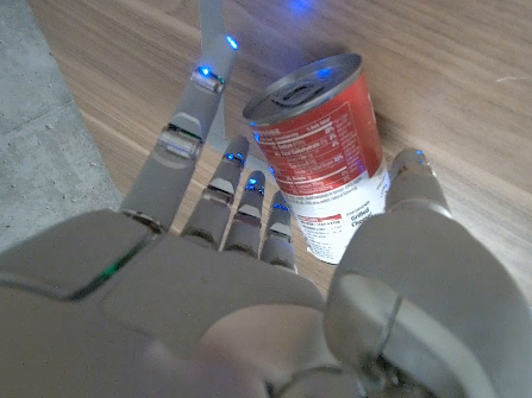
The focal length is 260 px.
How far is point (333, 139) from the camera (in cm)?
12.4
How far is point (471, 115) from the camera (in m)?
0.14
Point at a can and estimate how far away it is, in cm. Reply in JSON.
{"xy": [312, 119], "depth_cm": 11.9}
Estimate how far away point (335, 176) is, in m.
0.13
